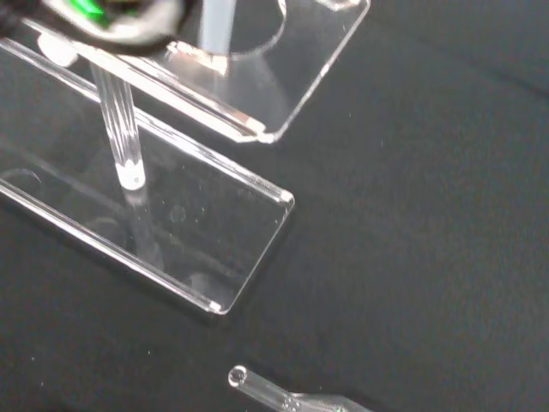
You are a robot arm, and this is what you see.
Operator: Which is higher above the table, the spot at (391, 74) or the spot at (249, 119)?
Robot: the spot at (249, 119)
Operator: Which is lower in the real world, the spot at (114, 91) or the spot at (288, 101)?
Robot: the spot at (114, 91)
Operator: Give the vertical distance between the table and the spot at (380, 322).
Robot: 0.0 cm
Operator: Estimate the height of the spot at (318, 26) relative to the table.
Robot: 18.3 cm
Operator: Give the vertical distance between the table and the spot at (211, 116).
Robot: 17.9 cm
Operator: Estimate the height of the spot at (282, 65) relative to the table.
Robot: 18.4 cm
